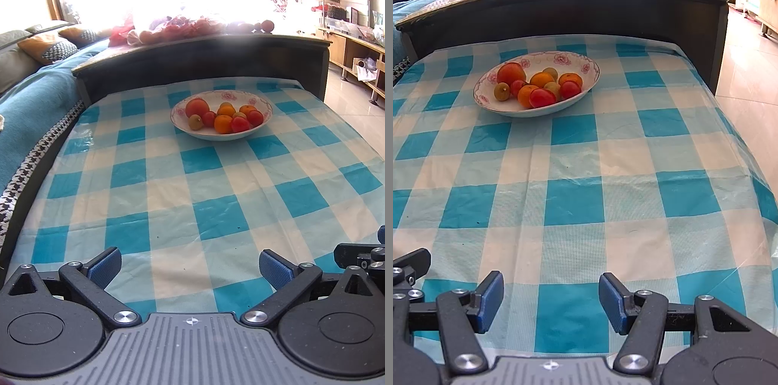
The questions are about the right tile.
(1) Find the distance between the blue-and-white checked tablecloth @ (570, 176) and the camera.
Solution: 293 mm
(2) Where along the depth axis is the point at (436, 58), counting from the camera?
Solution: 476 mm
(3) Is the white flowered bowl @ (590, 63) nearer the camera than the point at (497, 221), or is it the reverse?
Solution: The point at (497, 221)
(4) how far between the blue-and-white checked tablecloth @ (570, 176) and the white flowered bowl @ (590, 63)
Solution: 205 mm
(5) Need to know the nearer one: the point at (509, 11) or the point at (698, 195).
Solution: The point at (698, 195)
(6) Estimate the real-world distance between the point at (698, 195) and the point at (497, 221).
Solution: 198 mm
